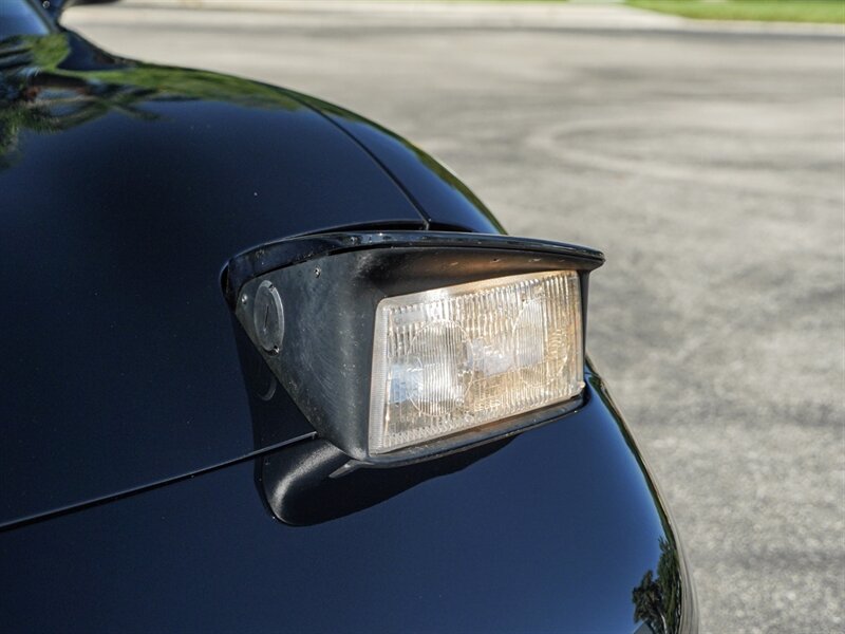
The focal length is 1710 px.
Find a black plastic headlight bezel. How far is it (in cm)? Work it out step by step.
Location: (351, 304)
Opposite edges: (249, 336), (601, 263)
Size in pixels = sqrt((601 - 249)**2 + (336 - 263)**2) = 359 px
Real size ~ 23.7 cm
Depth = focal length * real size / size in pixels = 1710 * 23.7 / 359 = 112.9 cm
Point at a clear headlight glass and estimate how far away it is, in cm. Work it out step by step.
Location: (472, 355)
Opposite edges: (371, 399), (580, 311)
Size in pixels = sqrt((580 - 371)**2 + (399 - 311)**2) = 227 px
Real size ~ 15.6 cm
Depth = focal length * real size / size in pixels = 1710 * 15.6 / 227 = 117.5 cm
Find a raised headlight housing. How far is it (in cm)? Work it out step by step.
Location: (418, 334)
Opposite edges: (241, 324), (583, 343)
Size in pixels = sqrt((583 - 241)**2 + (343 - 324)**2) = 343 px
Real size ~ 23.0 cm
Depth = focal length * real size / size in pixels = 1710 * 23.0 / 343 = 114.7 cm
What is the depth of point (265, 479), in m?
1.119
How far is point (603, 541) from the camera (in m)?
1.167
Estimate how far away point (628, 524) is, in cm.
119.6
